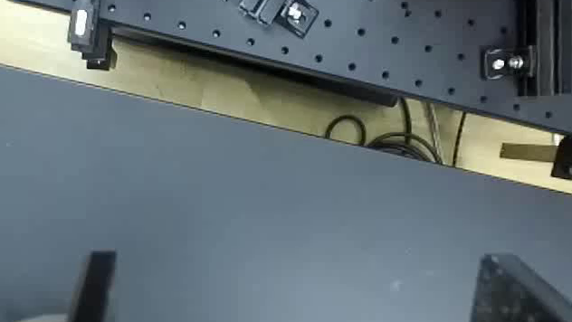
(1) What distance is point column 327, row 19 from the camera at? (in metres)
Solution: About 0.592 metres
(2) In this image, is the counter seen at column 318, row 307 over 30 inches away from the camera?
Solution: No
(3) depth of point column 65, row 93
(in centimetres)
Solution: About 57.9 centimetres
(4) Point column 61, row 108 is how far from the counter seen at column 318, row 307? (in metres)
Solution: About 0.306 metres
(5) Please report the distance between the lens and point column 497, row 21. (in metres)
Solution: About 0.623 metres
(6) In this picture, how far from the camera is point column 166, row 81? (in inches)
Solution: About 58.3 inches
